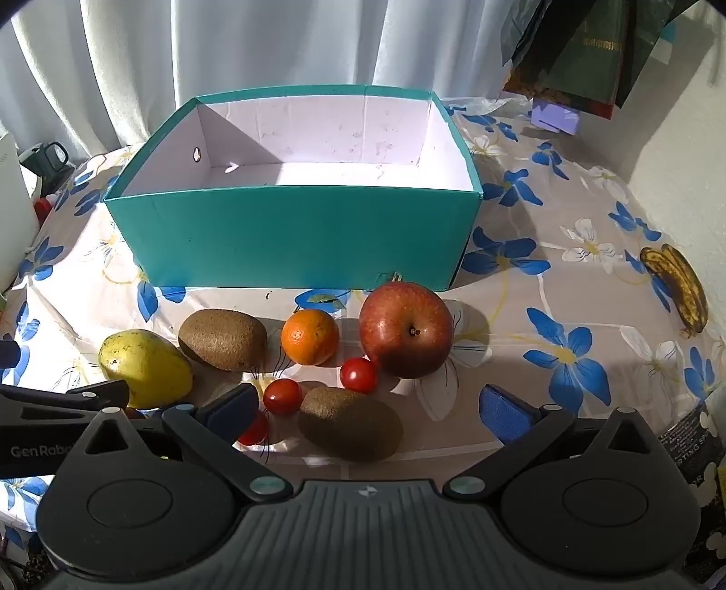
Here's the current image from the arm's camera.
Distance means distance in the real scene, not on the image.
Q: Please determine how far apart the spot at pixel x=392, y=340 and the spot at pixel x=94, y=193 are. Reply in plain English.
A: The spot at pixel x=392, y=340 and the spot at pixel x=94, y=193 sit about 19.9 inches from each other.
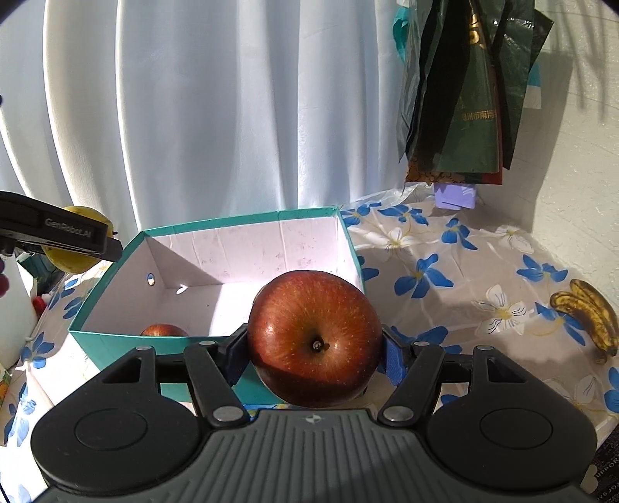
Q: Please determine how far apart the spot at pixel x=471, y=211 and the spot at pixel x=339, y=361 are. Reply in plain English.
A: The spot at pixel x=471, y=211 and the spot at pixel x=339, y=361 sit about 23.4 inches from each other.
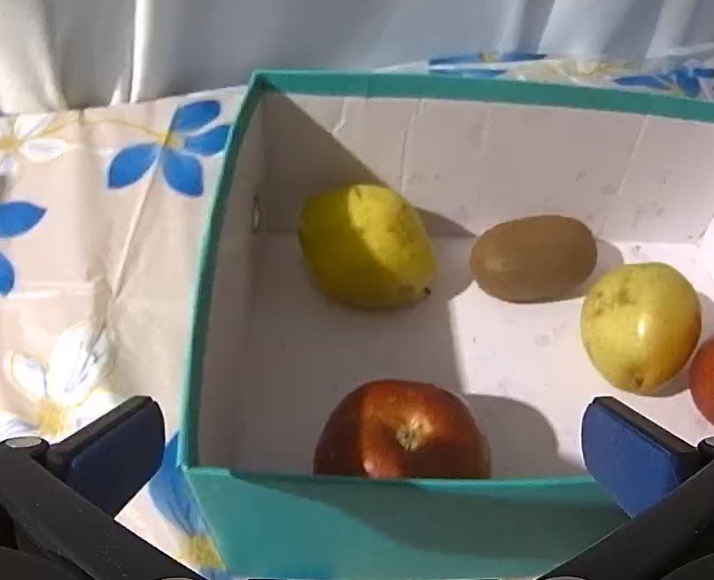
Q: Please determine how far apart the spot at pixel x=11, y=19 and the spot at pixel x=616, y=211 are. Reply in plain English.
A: The spot at pixel x=11, y=19 and the spot at pixel x=616, y=211 sit about 16.3 inches from each other.
